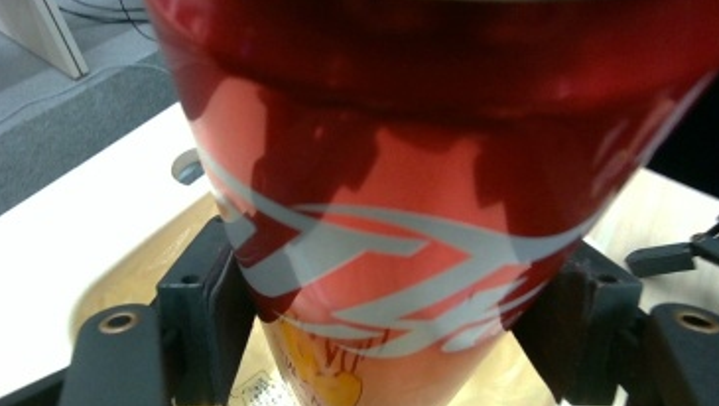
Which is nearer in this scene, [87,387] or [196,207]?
[87,387]

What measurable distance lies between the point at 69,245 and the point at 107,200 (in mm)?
49

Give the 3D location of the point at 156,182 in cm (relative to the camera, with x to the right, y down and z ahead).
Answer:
(-17.8, -1.8, 36.8)

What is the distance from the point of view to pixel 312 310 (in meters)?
0.063

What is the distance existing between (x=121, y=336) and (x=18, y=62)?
79.62 inches

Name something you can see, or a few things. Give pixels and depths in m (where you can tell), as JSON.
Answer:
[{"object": "can", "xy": [440, 170]}, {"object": "tub", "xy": [127, 276], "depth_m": 0.153}]

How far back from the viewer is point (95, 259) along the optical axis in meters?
0.315

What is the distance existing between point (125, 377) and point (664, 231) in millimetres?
429

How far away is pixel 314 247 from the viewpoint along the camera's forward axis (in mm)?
53

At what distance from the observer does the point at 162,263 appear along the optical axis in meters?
0.166

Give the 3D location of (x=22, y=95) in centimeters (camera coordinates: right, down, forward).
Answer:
(-116.8, -37.2, 143.5)

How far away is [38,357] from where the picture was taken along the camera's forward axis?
10.45 inches

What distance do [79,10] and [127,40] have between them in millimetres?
346

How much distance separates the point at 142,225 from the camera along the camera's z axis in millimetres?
338

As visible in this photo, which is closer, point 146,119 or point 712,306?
point 712,306

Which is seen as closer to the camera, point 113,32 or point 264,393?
point 264,393

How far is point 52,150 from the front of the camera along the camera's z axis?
4.202 ft

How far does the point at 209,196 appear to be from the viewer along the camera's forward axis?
176 millimetres
